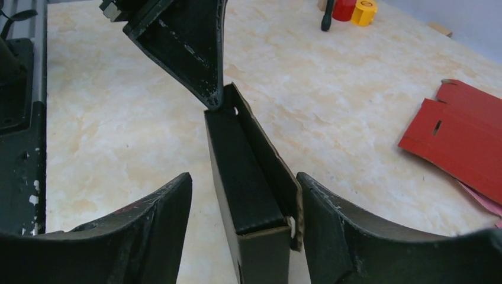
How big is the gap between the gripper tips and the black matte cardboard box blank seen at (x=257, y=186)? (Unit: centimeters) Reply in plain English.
The black matte cardboard box blank seen at (x=257, y=186) lies roughly 1.1cm from the fingertips.

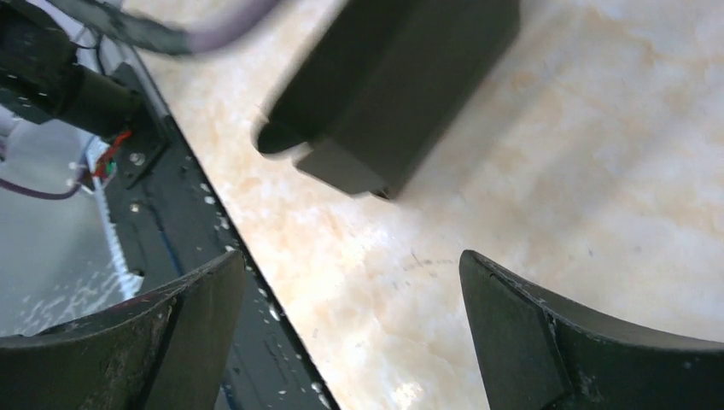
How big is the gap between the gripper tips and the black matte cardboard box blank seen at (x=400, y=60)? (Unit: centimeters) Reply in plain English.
The black matte cardboard box blank seen at (x=400, y=60) lies roughly 8.7cm from the fingertips.

